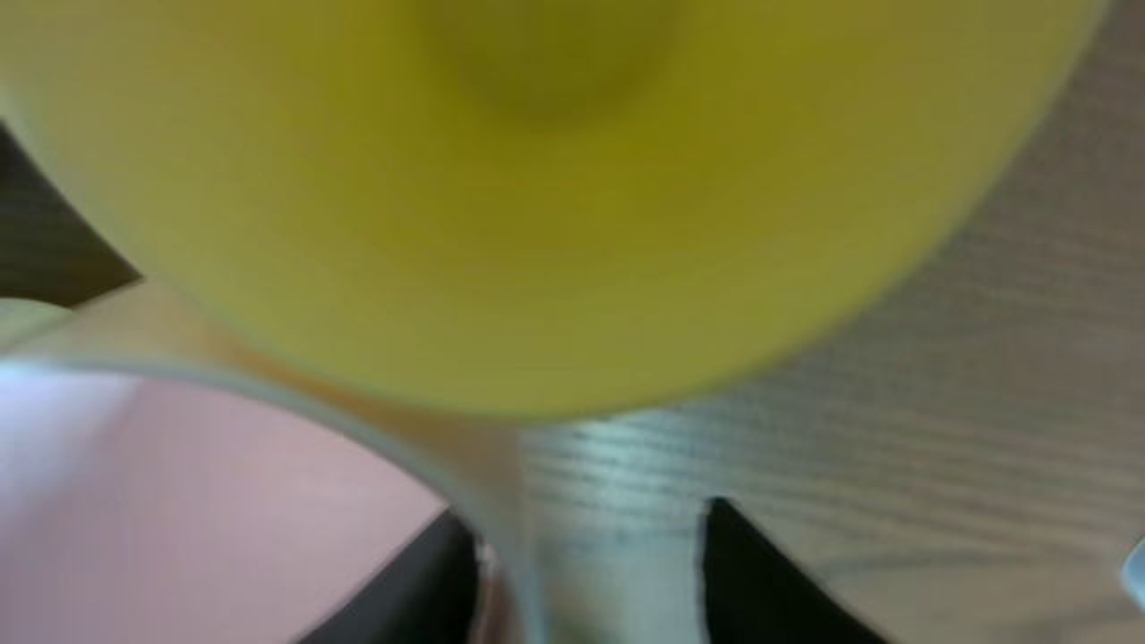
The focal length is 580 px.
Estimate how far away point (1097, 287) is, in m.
0.144
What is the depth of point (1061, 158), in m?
0.128
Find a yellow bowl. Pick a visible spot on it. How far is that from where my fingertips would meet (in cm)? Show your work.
Where the fingertips would meet: at (571, 528), depth ≈ 9.5 cm
Yellow bowl: at (602, 267), depth ≈ 6.4 cm
Ahead = object depth - fingertip depth = 6.4 - 9.5 = -3.1 cm
Right of the fingertips ≈ 0.4 cm
Down from the fingertips ≈ -4.0 cm
Distance = √(ahead² + right² + down²) = √((-3.1)² + 0.4² + (-4.0)²) = 5.1 cm
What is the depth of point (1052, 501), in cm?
17.8
